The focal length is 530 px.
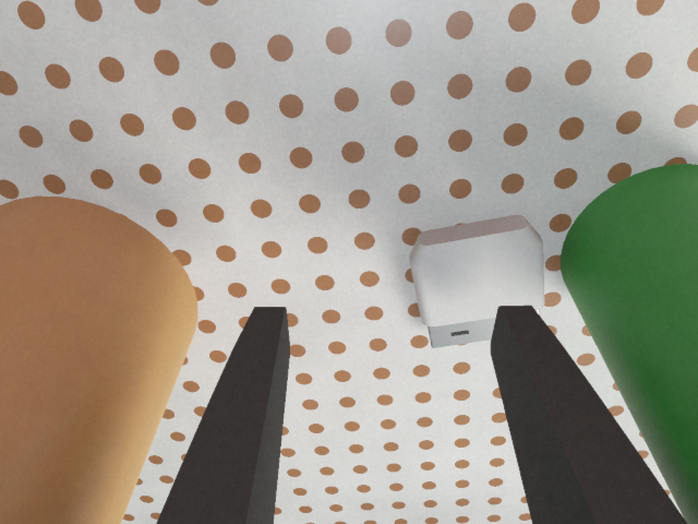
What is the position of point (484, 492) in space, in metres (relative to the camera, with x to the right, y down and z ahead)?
(0.053, 0.091, 0.208)

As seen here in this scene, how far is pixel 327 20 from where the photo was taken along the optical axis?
11.1 cm

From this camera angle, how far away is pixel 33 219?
5.00 inches

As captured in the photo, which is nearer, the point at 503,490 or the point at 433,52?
the point at 433,52

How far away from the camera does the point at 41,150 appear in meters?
0.13

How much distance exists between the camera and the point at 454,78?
0.384ft

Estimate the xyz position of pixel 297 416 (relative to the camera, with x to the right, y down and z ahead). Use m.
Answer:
(-0.018, 0.054, 0.185)

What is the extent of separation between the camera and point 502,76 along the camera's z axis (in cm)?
11.7

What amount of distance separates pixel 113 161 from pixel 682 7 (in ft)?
0.43

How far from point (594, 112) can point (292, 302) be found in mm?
93

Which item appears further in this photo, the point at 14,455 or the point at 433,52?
the point at 433,52

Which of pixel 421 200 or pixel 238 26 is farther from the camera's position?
pixel 421 200

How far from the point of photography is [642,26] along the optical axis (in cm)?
11.0

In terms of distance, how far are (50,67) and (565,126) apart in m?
0.12

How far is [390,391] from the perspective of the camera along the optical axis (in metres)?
0.18

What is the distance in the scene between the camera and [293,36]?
0.11m

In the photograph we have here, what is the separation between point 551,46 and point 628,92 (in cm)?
2.1
